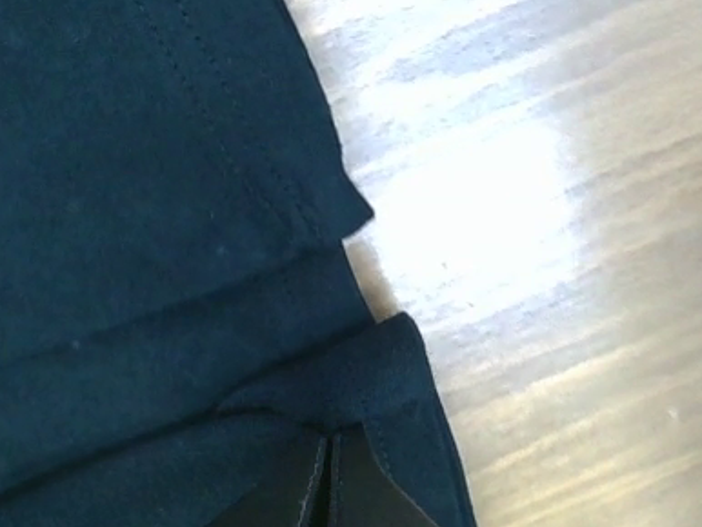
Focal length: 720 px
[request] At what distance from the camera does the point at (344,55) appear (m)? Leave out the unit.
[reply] 0.139
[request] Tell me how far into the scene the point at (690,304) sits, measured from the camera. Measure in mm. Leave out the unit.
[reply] 168
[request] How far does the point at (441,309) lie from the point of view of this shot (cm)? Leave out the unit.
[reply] 16.0
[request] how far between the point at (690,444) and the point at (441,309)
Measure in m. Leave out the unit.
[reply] 0.082
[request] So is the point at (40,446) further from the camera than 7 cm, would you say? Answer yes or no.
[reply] Yes
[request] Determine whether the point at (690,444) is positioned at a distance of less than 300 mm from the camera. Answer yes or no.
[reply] Yes
